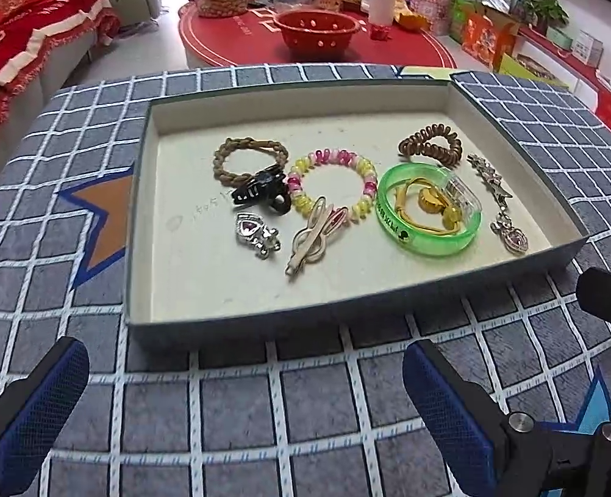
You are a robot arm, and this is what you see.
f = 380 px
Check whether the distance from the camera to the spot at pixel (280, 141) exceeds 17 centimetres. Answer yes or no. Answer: yes
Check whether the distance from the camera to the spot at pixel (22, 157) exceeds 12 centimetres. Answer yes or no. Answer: yes
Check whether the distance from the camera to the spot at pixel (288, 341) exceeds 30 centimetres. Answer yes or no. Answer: no
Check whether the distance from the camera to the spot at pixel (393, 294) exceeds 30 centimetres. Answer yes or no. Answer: no
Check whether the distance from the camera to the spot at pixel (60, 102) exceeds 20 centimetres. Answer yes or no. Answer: yes
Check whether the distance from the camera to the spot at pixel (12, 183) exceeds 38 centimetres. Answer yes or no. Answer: no
